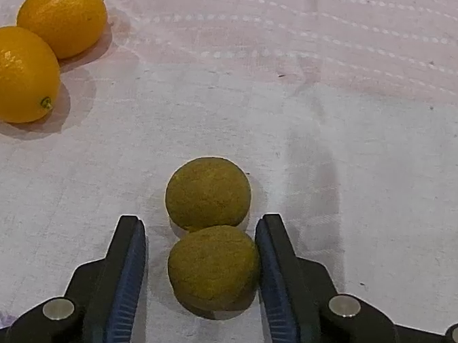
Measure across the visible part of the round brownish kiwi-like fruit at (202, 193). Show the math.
Actual size ≈ 2.5 cm
Edge pixels: (165, 198), (249, 187)
Size in pixels = √((249 - 165)² + (198 - 187)²) = 85 px
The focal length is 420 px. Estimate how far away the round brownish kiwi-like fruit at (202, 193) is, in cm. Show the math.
Distance from the camera = focal length · actual size / size in pixels = 420 · 2.5 / 85 = 12.4 cm
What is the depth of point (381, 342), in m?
0.065
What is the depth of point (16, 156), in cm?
14.7
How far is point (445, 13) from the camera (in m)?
0.200
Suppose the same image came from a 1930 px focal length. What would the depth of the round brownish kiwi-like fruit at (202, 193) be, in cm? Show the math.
Distance from the camera = focal length · actual size / size in pixels = 1930 · 2.5 / 85 = 56.8 cm
